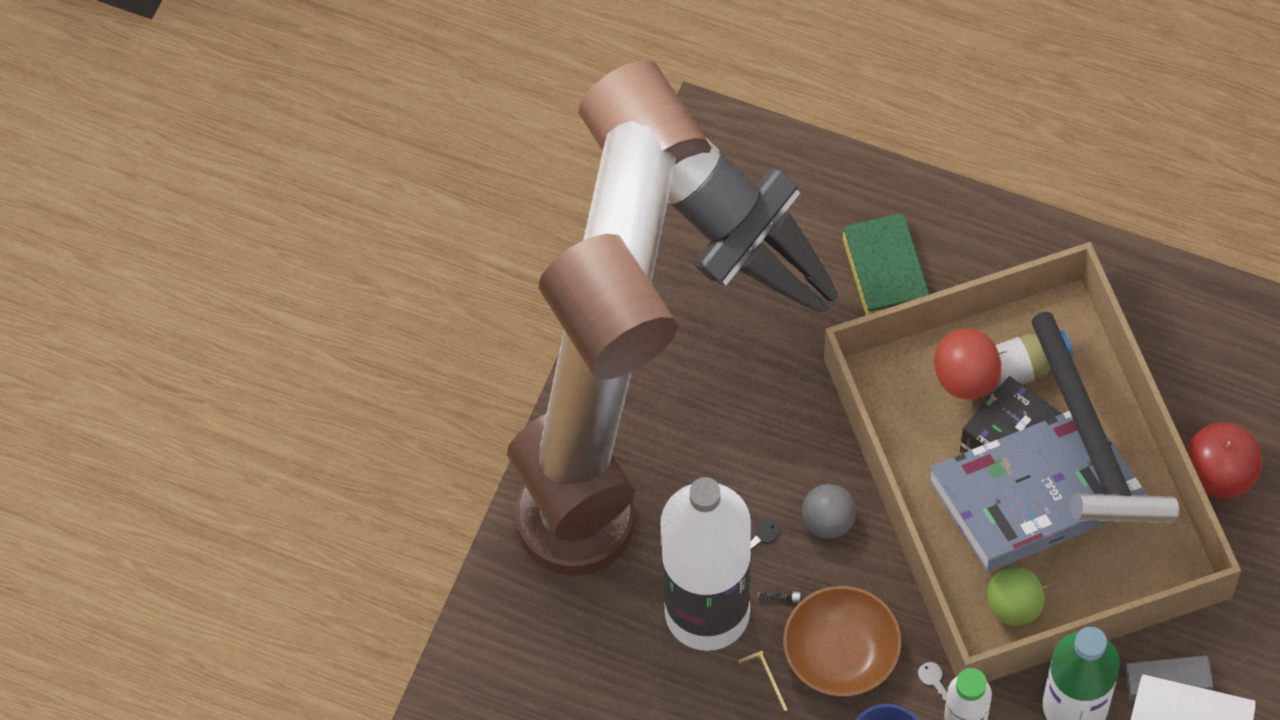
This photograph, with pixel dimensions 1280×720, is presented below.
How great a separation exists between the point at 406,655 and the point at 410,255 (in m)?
0.588

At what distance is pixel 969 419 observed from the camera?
150.59 inches

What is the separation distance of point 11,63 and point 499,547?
1.658m

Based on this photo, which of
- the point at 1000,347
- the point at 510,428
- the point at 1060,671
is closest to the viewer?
the point at 1060,671

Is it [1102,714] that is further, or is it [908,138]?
[908,138]

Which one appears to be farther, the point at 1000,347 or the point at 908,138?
the point at 908,138

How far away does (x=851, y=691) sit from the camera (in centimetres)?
367.7

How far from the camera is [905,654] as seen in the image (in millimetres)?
3716

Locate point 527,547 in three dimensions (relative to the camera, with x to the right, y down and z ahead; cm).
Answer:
(-11.7, 19.5, 375.3)

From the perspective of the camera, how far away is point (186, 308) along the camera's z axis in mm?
4951

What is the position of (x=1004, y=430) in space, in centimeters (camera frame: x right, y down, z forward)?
(37.9, 7.3, 375.2)

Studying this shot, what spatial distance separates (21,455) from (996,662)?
170.7 cm

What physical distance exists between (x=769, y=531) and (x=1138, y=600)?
39.3cm

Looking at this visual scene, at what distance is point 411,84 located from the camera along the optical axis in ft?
16.715

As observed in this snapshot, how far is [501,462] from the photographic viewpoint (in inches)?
190.57

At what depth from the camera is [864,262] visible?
12.728 ft

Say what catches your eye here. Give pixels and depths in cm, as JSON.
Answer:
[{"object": "sponge", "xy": [884, 262], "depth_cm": 387.9}, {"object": "bowl", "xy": [842, 641], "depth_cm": 372.0}]

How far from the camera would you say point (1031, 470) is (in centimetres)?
371.1
